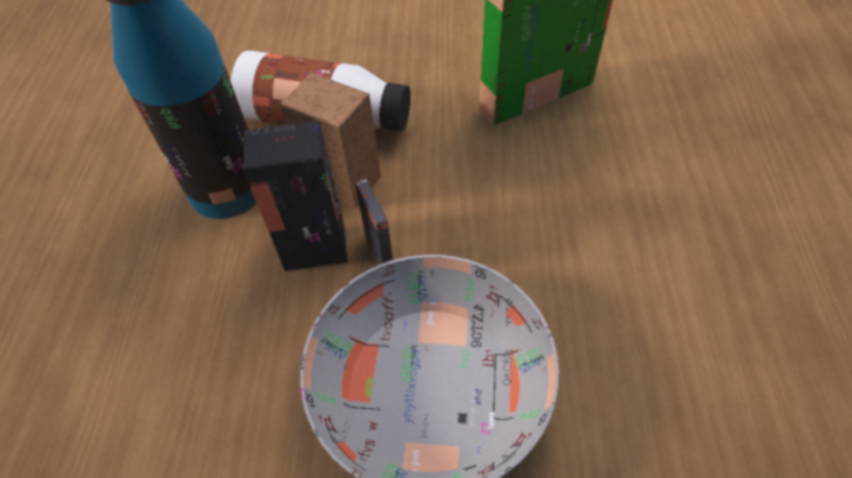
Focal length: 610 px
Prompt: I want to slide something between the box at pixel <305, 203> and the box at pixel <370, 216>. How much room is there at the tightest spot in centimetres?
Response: 1.1 centimetres.

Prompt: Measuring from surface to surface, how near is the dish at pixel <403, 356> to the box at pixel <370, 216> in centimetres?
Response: 0.9 centimetres.

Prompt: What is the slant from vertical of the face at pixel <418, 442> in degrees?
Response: 90°.

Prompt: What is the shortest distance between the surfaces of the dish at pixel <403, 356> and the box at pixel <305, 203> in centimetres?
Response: 2.8 centimetres.

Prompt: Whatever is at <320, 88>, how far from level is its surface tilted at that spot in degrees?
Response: 0°.

